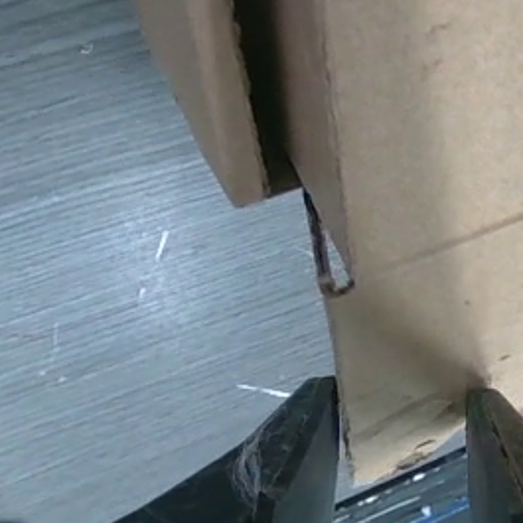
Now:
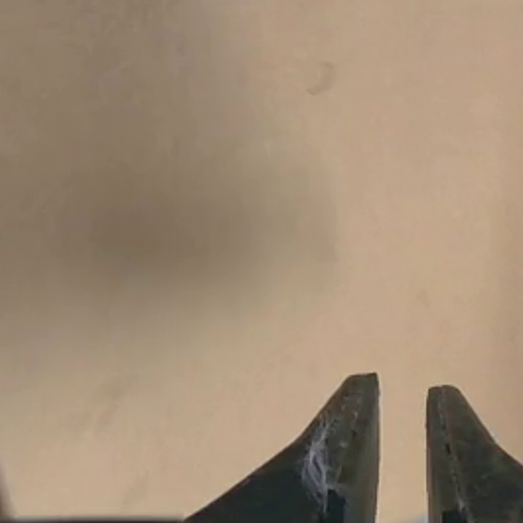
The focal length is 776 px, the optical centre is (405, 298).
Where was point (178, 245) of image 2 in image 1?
out of view
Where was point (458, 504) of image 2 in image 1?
on the gripper
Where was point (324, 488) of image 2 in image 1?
on the gripper
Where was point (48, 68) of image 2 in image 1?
out of view
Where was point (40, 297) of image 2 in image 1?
out of view
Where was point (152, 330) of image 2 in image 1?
out of view
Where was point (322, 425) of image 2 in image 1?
on the gripper
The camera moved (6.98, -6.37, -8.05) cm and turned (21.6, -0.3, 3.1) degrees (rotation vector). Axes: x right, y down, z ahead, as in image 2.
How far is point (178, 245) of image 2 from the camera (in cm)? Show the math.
Same point in image 1: out of view, so can't triangulate
Depth by eye ≈ 20.0 cm
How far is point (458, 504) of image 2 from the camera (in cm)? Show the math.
Same point in image 1: it moves with the camera, so can't triangulate
Depth by eye ≈ 8.6 cm
